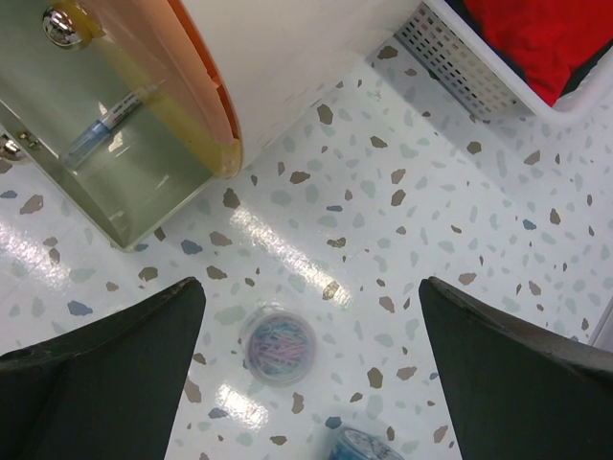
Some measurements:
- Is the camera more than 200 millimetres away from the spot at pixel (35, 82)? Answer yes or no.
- Yes
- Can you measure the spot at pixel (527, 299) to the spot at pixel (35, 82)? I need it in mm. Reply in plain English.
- Best guess: 514 millimetres.
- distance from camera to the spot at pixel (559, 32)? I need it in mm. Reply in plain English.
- Close to 328 millimetres.
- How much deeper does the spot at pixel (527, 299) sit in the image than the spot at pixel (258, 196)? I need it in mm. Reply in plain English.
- Roughly 66 millimetres.
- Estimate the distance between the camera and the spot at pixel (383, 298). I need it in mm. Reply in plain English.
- Close to 379 millimetres.
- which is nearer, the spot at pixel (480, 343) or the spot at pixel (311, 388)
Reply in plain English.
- The spot at pixel (480, 343) is nearer the lens.
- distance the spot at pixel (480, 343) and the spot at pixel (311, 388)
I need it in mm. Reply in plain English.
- It comes to 287 millimetres.
